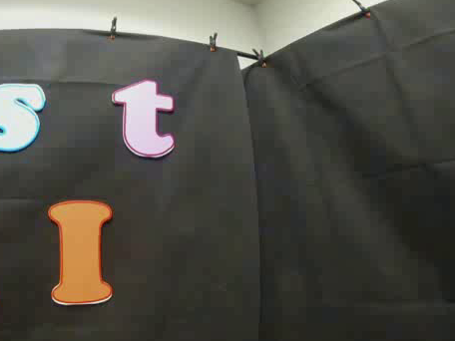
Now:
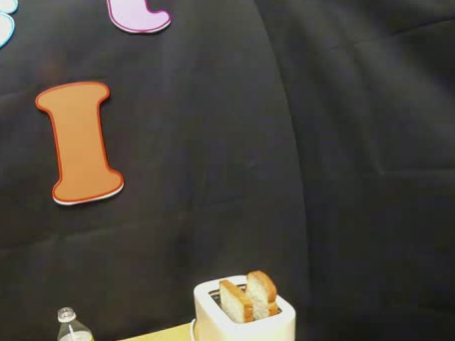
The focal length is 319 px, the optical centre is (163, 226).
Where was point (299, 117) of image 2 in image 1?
[268, 243]
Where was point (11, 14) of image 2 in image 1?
[37, 112]
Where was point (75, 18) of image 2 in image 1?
[93, 129]
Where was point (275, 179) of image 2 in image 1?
[239, 296]
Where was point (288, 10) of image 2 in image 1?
[279, 142]
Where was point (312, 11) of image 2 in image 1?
[299, 147]
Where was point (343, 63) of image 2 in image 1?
[315, 202]
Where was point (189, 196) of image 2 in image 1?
[164, 307]
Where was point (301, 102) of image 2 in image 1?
[272, 231]
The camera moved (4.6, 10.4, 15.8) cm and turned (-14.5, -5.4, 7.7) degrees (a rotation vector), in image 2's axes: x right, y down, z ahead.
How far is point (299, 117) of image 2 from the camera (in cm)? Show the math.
Match in image 1: (268, 243)
Lens distortion: too large to triangulate
Depth ≈ 74.6 cm
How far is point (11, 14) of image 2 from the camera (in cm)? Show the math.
Match in image 1: (37, 112)
Lens distortion: too large to triangulate
Depth ≈ 55.2 cm
